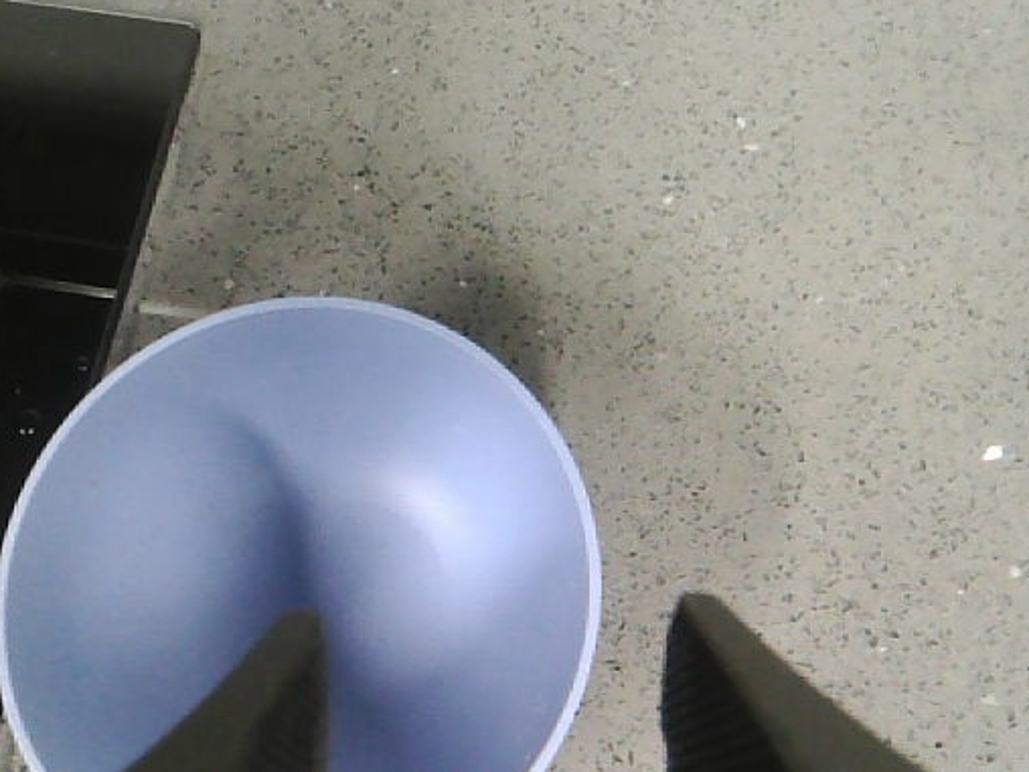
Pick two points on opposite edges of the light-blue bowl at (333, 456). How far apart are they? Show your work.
Real size ~ 14.7 cm
Opposite edges: (31, 476), (577, 702)
Size in pixels = sqrt((577 - 31)**2 + (702 - 476)**2) = 591 px
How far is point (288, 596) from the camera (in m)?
0.306
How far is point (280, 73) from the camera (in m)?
0.371
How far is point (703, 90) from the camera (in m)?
0.363
